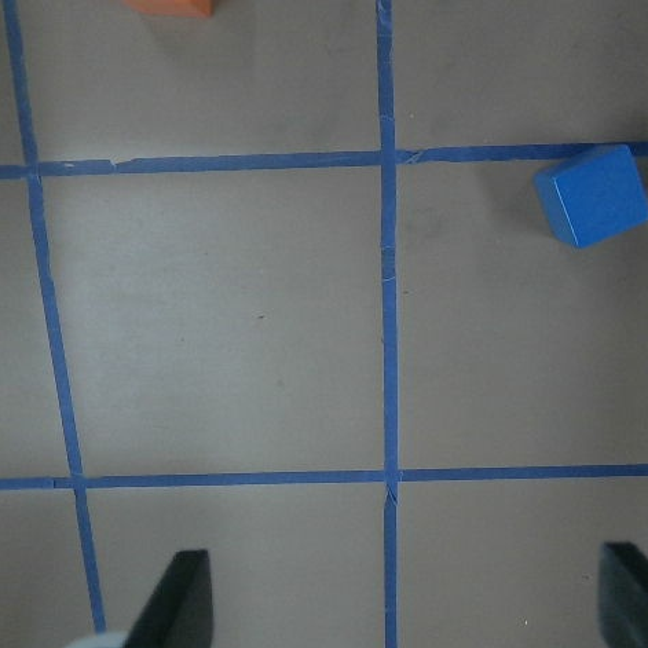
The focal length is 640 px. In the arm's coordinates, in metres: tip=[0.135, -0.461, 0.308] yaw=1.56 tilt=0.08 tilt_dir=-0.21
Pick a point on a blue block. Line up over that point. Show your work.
Blue block: pixel (593, 198)
Spot straight below the gripper: (377, 328)
Offset right in the image: about 0.132 m
Offset up in the image: about 0.089 m
Image right, in the arm's axes = (cos(yaw), sin(yaw)) = (cos(1.56), sin(1.56)) = (0.011, 1.000)
Image up, in the arm's axes = (-sin(yaw), cos(yaw)) = (-1.000, 0.011)
Move = offset right * image right + offset up * image up = 0.132 * (0.011, 1.000) + 0.089 * (-1.000, 0.011) = (-0.088, 0.133) m
Target = tip + move = (0.135, -0.461) + (-0.088, 0.133) = (0.047, -0.328) m
Distance to move = sqrt((-0.088)^2 + 0.133^2) = 0.159 m
Lined up already (within 0.02 m)? 0.159 >= 0.02, so no
